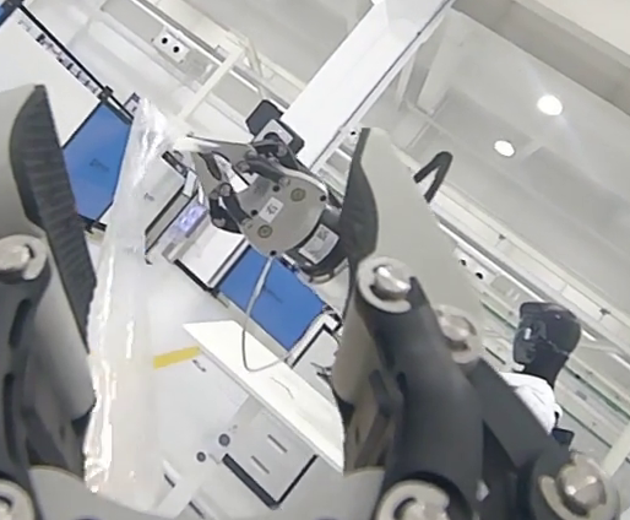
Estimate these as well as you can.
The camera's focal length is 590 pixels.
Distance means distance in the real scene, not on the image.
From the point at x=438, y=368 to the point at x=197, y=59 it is 7.07 meters.
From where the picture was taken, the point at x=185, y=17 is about 6.49 meters away.
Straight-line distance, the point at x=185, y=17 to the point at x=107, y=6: 0.96 meters.
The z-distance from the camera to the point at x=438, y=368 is 0.08 meters.
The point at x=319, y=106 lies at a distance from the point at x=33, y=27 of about 3.31 meters.
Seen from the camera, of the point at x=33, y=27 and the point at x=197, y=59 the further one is the point at x=197, y=59.
